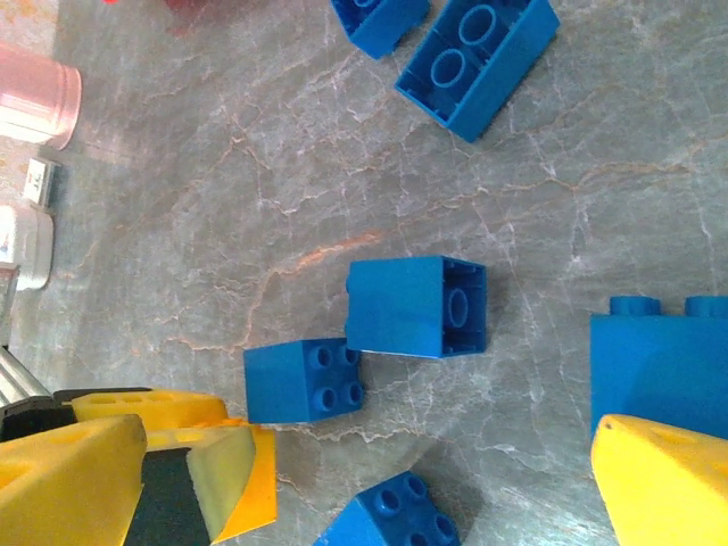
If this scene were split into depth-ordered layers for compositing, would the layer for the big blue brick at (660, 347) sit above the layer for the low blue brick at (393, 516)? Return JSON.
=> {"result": "yes"}
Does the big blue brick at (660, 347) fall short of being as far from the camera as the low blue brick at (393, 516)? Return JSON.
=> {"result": "yes"}
